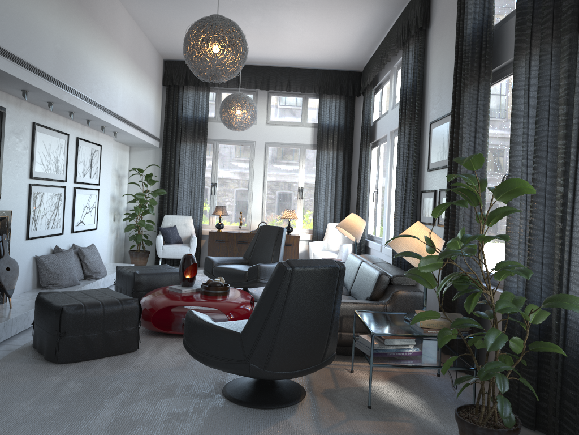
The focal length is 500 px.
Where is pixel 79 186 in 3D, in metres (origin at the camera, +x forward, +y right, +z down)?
(5.82, -2.44, -0.13)

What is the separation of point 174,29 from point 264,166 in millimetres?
2592

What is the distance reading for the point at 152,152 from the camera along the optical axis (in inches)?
320

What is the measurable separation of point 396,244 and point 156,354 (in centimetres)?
181

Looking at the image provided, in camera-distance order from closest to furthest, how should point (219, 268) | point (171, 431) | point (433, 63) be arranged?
point (171, 431), point (433, 63), point (219, 268)

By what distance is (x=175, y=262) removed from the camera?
8.03 meters

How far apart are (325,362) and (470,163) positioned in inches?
51.0

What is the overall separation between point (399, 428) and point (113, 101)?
4675mm

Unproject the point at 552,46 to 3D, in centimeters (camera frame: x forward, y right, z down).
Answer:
(257, 135, -77)

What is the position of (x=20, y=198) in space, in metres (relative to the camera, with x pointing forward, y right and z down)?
(4.47, -2.40, 0.01)

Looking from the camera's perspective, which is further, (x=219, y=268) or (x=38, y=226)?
(x=219, y=268)

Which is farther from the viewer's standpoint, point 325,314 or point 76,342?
point 76,342

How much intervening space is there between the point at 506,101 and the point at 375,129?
161 inches

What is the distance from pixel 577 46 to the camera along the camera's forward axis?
2.36 meters

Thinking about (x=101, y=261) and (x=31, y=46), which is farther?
(x=101, y=261)

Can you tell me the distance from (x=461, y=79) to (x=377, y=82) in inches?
148

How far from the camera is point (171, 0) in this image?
5.64m

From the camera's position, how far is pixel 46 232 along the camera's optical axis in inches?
197

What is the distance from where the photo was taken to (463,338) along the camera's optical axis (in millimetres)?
2221

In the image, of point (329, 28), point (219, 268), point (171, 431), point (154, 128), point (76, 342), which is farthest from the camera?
point (154, 128)

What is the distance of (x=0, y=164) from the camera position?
3889 millimetres

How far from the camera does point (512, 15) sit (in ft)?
10.8

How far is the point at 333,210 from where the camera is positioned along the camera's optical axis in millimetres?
8106
